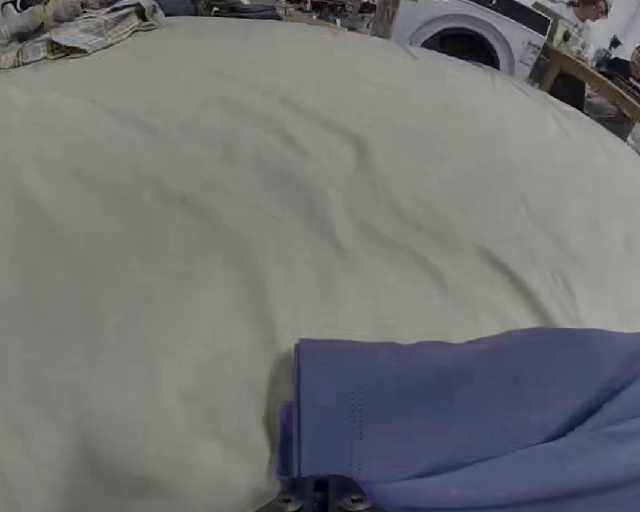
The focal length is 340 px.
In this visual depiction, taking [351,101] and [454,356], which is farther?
[351,101]

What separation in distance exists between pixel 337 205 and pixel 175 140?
133mm

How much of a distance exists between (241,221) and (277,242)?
0.025 meters

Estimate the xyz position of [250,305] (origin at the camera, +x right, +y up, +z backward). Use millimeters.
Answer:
(-31, -22, -149)

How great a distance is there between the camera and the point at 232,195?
19.8 centimetres

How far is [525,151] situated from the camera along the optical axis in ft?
1.200

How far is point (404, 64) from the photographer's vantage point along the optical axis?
536mm

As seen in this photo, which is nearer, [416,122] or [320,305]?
[320,305]

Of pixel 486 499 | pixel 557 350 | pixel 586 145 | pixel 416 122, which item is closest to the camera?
pixel 486 499

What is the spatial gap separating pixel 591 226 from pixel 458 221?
0.647ft

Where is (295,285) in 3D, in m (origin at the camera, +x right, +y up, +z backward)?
(-0.011, -0.014, -0.160)

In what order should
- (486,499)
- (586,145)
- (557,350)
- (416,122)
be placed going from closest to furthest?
(486,499), (557,350), (416,122), (586,145)

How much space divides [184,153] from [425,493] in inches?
9.62

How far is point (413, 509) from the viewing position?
10.5 cm

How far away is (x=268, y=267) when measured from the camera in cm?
16.4

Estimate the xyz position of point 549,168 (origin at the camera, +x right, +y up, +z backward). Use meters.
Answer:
(0.276, 0.120, -0.354)

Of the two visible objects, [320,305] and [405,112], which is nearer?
[320,305]

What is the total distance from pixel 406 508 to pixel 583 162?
1.865ft

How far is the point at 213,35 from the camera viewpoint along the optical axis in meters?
0.519

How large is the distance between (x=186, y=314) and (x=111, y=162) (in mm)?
145

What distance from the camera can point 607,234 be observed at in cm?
28.7

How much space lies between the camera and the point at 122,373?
4.65 inches

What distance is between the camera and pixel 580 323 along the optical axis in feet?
0.599
